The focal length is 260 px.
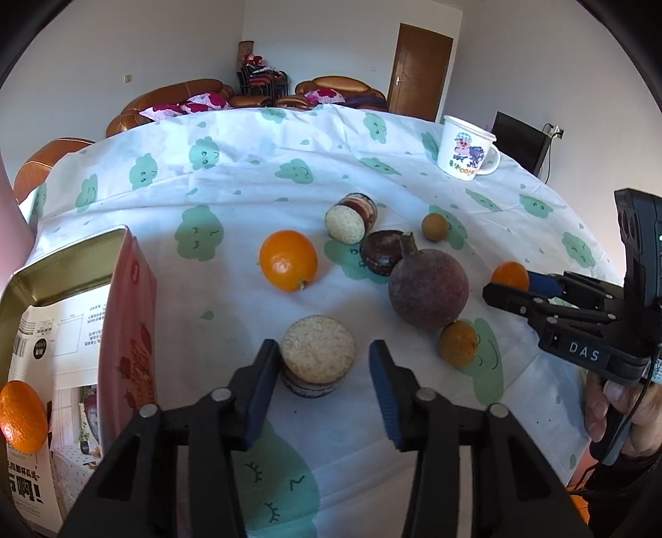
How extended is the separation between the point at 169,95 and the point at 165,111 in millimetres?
571

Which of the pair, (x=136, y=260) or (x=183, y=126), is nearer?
(x=136, y=260)

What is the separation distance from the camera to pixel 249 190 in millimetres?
243

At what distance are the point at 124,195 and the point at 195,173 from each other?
0.338 ft

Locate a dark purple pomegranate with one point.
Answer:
[428, 290]

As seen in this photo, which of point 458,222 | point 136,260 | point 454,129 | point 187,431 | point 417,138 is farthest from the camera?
point 417,138

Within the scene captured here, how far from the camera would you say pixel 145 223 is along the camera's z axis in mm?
190

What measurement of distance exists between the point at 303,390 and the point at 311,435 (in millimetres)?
24

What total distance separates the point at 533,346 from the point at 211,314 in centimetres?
23.5

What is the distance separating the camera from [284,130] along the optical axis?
320 millimetres

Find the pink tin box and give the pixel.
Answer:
[62,331]

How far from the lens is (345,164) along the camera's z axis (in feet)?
0.960

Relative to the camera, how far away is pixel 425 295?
125 millimetres

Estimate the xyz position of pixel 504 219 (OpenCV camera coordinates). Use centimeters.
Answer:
(25.5, -9.1, 28.4)

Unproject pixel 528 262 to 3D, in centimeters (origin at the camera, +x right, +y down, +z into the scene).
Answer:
(23.7, -2.4, 22.3)

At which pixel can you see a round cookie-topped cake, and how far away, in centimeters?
[317, 359], 10.3 centimeters

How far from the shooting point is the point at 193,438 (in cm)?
5.4

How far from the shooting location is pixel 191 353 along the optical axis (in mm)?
124

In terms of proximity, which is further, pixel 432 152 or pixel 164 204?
pixel 432 152

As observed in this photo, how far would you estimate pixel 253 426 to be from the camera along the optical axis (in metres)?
0.069
